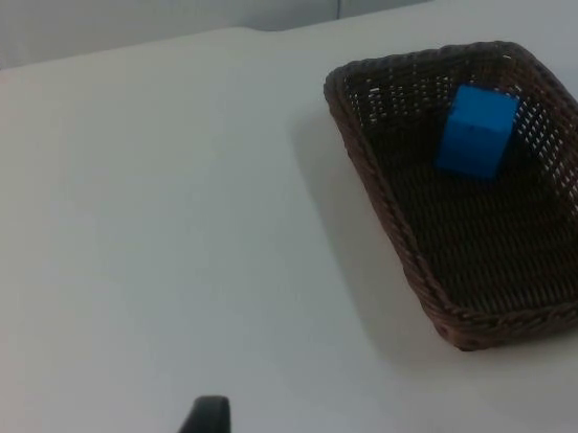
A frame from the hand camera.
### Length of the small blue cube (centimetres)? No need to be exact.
Approximately 7 centimetres.

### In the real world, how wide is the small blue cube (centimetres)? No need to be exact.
Approximately 5 centimetres.

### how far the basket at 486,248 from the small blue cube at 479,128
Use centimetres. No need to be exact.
Approximately 10 centimetres.

